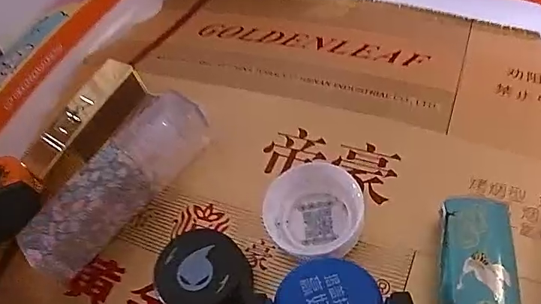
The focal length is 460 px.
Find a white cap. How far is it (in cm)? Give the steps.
Position in the image: (312, 219)
Opposite edges: (261, 211), (365, 207)
Size in pixels = √((365 - 261)² + (211 - 207)²) = 104 px
Physical size ≈ 3.1 cm
Distance from the camera = focal length × physical size / size in pixels = 460 × 3.1 / 104 = 13.7 cm
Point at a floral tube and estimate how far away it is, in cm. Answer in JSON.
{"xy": [112, 189], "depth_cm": 13.7}
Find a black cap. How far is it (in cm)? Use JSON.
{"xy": [205, 275], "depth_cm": 12.7}
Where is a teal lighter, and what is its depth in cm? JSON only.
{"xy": [479, 287], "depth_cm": 11.8}
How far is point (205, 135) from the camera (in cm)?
16.2
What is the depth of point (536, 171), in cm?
15.1
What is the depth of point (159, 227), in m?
0.15
